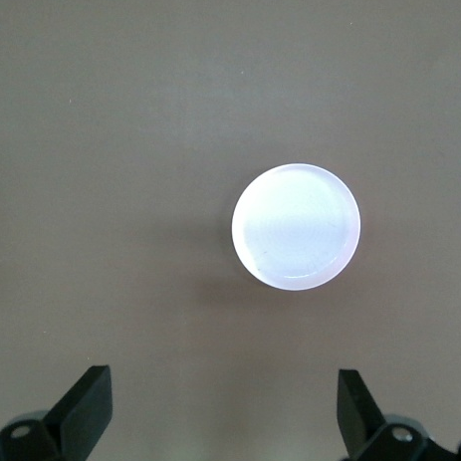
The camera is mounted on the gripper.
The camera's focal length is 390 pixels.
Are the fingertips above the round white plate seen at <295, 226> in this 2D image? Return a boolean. False.
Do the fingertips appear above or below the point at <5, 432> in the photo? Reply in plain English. In the photo, the fingertips are above the point at <5, 432>.
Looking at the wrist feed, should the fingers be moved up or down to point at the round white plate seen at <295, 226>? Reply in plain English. To line up on the round white plate seen at <295, 226>, the camera view shows the gripper should go up.
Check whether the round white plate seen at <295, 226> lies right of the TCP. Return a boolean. True
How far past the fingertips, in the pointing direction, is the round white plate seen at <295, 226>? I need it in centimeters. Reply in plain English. The approach-axis offset between the TCP and the round white plate seen at <295, 226> is 40.8 cm.
